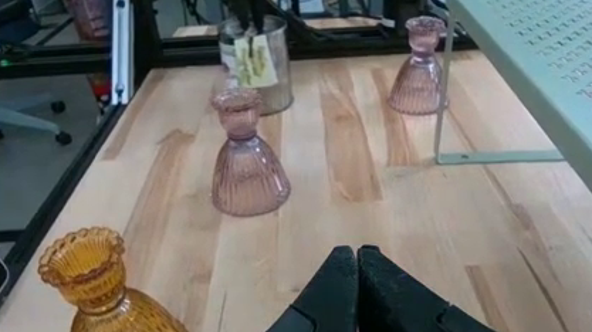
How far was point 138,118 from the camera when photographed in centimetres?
53.9

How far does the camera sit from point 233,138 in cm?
36.5

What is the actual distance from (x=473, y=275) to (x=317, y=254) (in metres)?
0.11

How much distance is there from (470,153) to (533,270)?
14.5 centimetres

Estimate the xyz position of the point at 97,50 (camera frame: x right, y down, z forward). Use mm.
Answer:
(-279, -162, 678)

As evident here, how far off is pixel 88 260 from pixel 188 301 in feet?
0.33

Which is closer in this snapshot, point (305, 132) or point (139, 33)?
point (305, 132)

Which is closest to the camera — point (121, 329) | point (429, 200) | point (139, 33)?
point (121, 329)

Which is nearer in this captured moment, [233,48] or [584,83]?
[584,83]

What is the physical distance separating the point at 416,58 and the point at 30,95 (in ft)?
8.63

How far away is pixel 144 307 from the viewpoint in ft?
0.82

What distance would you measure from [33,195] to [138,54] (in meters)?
1.47

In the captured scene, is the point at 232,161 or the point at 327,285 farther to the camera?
the point at 232,161

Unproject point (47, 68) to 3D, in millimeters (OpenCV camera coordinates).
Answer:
(-344, -134, 668)

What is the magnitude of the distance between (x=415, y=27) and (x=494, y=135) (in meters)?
0.14

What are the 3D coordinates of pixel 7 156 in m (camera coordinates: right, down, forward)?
(-1.270, -0.038, 2.111)

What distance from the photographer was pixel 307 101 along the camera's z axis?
546 mm

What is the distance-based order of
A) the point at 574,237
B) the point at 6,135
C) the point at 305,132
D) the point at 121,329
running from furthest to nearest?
the point at 6,135, the point at 305,132, the point at 574,237, the point at 121,329

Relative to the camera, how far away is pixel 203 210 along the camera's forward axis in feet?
1.27

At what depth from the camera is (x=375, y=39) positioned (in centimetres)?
65.9

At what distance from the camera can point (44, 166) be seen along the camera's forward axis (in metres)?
2.01

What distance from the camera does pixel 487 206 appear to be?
14.30 inches

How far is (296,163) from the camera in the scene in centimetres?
43.7
